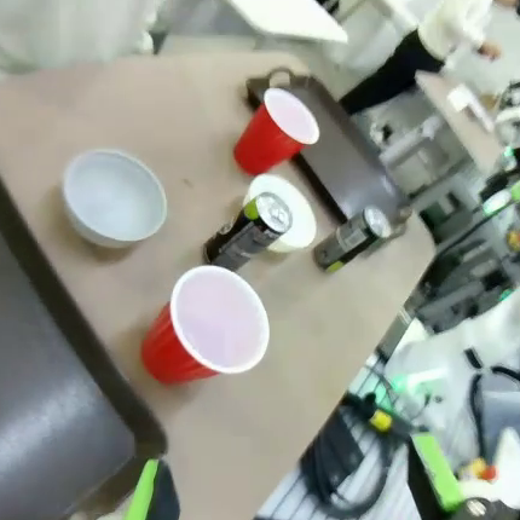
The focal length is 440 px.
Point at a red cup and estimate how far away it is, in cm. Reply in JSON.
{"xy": [282, 127], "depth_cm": 56.6}
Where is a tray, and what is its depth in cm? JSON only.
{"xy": [16, 429], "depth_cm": 30.9}
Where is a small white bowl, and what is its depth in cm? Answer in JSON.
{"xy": [113, 194], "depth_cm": 47.1}
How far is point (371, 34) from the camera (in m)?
3.376
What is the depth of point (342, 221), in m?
0.762
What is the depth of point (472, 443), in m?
1.016
